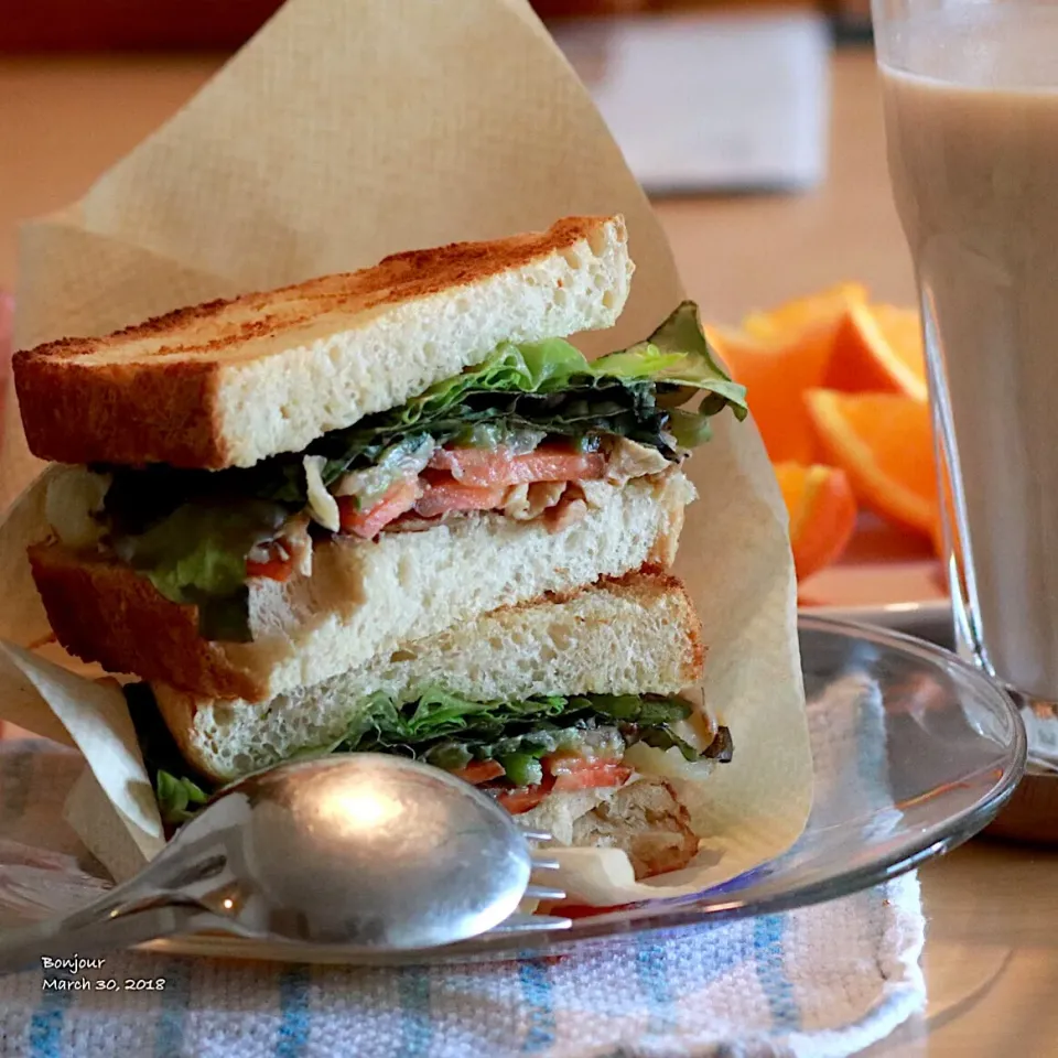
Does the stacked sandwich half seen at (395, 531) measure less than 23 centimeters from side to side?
Yes.
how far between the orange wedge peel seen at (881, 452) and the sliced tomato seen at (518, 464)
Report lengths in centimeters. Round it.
approx 15 centimeters
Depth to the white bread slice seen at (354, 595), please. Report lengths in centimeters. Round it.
I'd say 41 centimeters.
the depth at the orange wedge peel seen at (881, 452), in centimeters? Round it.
It's 55 centimeters away.
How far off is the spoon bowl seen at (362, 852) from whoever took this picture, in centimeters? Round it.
Depth: 36 centimeters.
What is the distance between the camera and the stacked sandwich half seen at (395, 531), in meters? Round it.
Maybe 0.41 meters.
